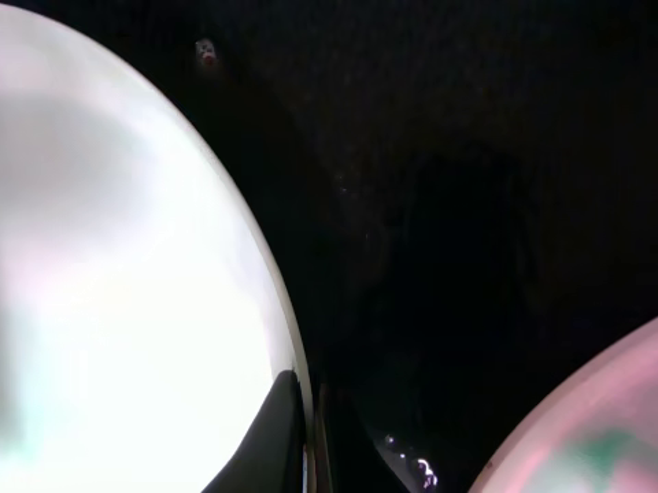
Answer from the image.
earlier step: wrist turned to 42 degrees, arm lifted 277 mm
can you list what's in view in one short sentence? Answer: there's a round white dish, part of a pinkish dish with a green patch, dark gripper tips and a dark shiny surface.
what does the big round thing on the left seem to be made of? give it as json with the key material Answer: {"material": "ceramic or hard plastic"}
What's the camera's distance to the spot at pixel column 32, row 54? Roughly is fine. Tell me briefly. Answer: Somewhere near 112mm.
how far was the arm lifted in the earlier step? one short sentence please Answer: the arm was lifted 277 mm.
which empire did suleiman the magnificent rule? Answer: the ottoman empire
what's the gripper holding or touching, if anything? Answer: the rim of a round white dish
